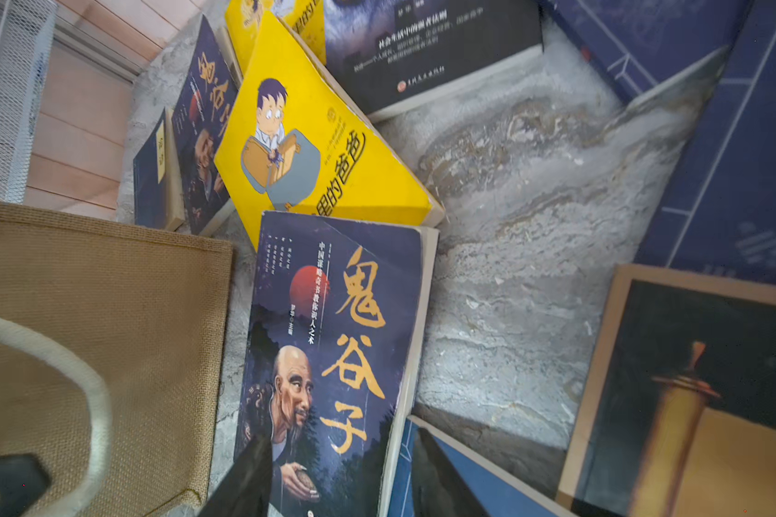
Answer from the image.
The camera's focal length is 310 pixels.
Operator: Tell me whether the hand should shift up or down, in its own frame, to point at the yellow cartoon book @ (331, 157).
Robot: up
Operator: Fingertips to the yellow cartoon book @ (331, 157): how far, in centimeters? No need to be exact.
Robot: 19 cm
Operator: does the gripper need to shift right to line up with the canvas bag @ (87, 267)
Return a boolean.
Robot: false
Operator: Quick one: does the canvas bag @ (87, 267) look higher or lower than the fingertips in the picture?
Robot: higher
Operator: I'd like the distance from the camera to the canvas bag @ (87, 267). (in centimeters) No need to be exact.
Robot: 24 cm
